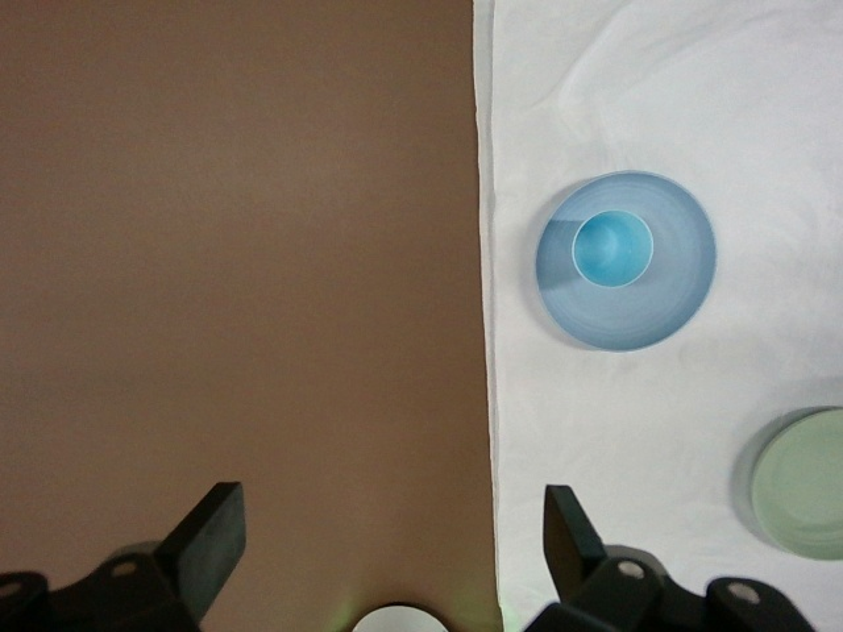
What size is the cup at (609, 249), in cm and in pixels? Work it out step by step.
Real span ~ 8.8 cm
Opposite edges: (572, 249), (652, 249)
Span in the image = 652 - 572 = 80 px
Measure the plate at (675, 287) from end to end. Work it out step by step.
Real span ~ 20.0 cm
Opposite edges: (535, 261), (715, 261)
Span in the image = 715 - 535 = 180 px
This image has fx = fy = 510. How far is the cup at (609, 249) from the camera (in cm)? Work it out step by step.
Distance = focal length * real span / span in the image = 510 * 8.8 / 80 = 56.1 cm
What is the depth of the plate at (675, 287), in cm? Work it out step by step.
Distance = focal length * real span / span in the image = 510 * 20.0 / 180 = 56.7 cm
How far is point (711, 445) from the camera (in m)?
0.62
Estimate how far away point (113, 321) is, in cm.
62.0
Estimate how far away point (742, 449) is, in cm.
61.9
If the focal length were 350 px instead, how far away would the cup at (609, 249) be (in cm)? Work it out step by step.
Distance = focal length * real span / span in the image = 350 * 8.8 / 80 = 38.5 cm
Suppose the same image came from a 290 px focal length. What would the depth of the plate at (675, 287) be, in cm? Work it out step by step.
Distance = focal length * real span / span in the image = 290 * 20.0 / 180 = 32.2 cm
